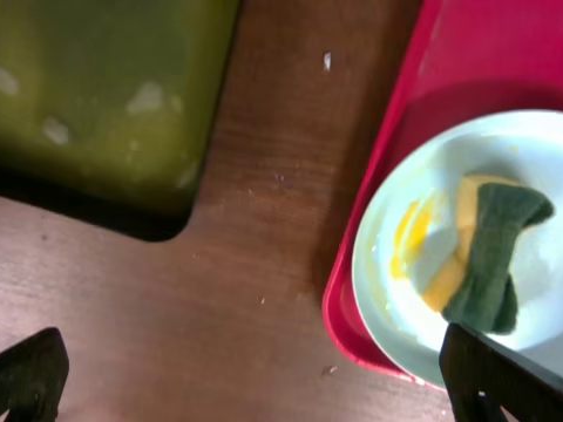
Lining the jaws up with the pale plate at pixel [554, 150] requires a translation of 7 inches to the right and 0 inches up.
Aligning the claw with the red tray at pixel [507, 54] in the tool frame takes 6 inches to the right and 2 inches up.
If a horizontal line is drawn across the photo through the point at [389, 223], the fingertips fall below it.
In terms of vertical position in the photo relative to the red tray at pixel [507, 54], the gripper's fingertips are further down.
